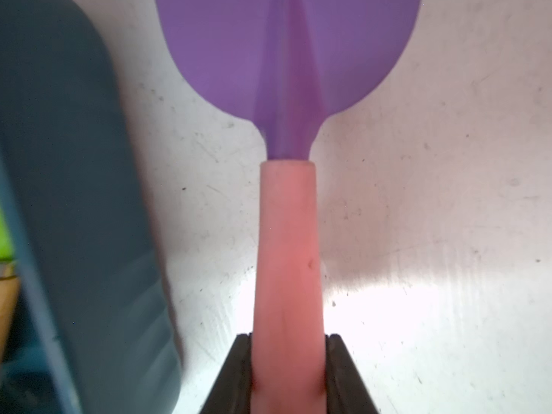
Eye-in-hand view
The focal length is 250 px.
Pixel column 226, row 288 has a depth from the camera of 14 cm.
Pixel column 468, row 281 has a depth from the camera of 11 cm.
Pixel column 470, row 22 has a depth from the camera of 9 cm.
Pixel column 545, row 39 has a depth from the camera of 9 cm.
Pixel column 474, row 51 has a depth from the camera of 10 cm.
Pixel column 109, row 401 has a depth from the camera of 10 cm.
